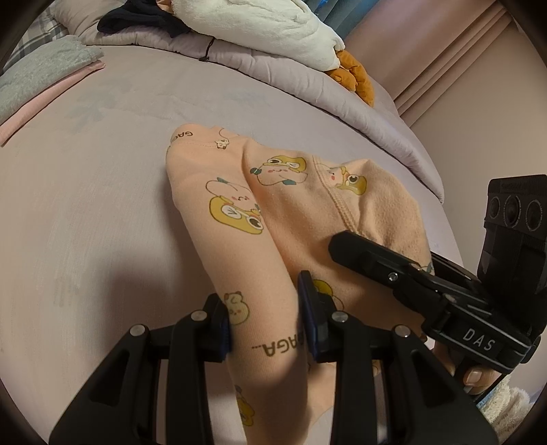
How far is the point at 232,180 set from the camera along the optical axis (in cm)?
12.4

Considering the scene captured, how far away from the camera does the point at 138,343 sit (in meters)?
0.056

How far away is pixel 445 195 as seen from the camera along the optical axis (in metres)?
0.878

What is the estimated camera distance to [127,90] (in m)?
0.187

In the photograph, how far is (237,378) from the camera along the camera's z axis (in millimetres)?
75

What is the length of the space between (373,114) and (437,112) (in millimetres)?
1035

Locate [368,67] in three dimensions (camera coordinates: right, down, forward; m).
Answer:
(0.551, -0.924, 0.885)

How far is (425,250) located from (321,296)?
0.083 metres

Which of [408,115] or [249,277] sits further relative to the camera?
[408,115]

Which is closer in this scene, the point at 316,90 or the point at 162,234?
the point at 162,234

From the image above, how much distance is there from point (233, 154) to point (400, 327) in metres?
0.147

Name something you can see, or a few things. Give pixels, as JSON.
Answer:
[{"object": "lilac bed sheet", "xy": [85, 188]}]

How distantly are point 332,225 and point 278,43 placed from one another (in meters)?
0.396

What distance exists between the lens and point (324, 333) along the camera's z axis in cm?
7.2

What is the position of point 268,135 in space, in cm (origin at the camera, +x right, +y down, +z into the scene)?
(-0.7, -12.1, 26.4)

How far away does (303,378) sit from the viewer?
7.7 centimetres

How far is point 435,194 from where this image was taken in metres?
0.640

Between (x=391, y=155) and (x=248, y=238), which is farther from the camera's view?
(x=391, y=155)
